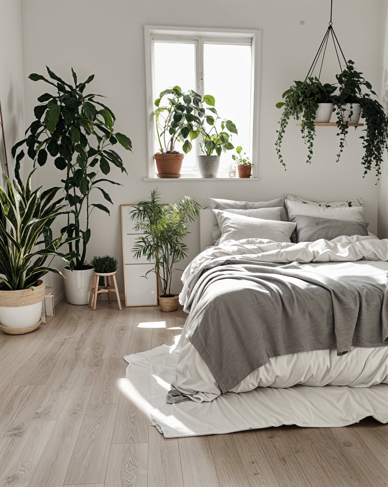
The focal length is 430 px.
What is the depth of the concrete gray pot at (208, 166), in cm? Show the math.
Edge pixels: (208, 155), (208, 178)
Real size ~ 22.7 cm
Size in pixels = 178 - 155 = 23 px
Distance = focal length * real size / size in pixels = 430 * 22.7 / 23 = 424.4 cm
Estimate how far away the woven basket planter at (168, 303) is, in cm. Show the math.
Edge pixels: (159, 303), (179, 303)
Real size ~ 18.1 cm
Size in pixels = 179 - 159 = 20 px
Distance = focal length * real size / size in pixels = 430 * 18.1 / 20 = 389.2 cm
